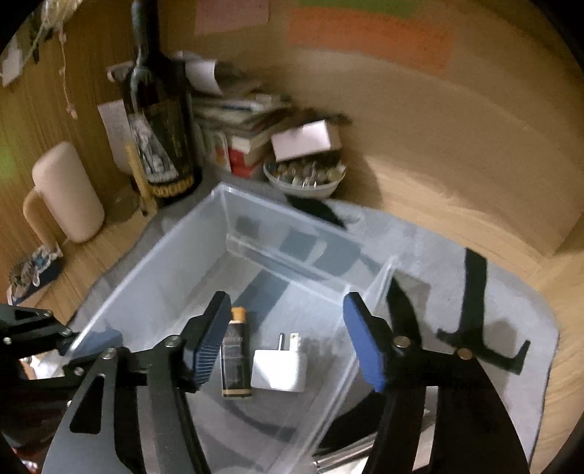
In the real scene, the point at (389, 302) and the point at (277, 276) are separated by 4.5 in, point to point.
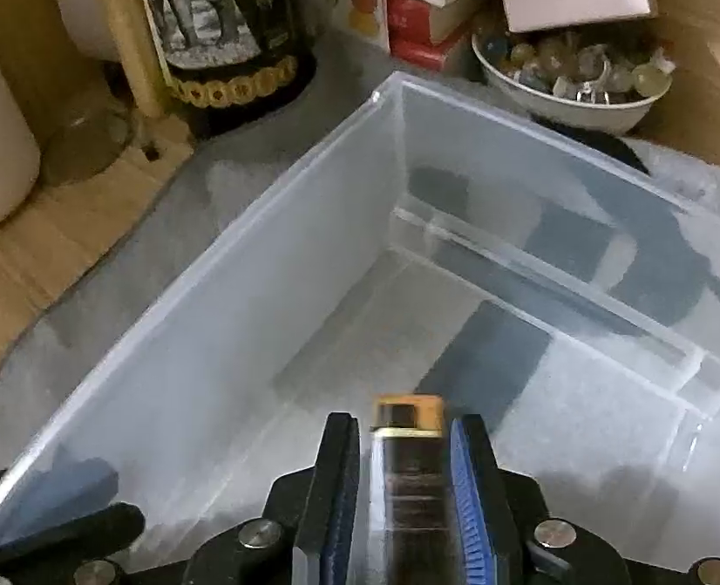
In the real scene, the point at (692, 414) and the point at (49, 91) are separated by 16.9 in, point to point.
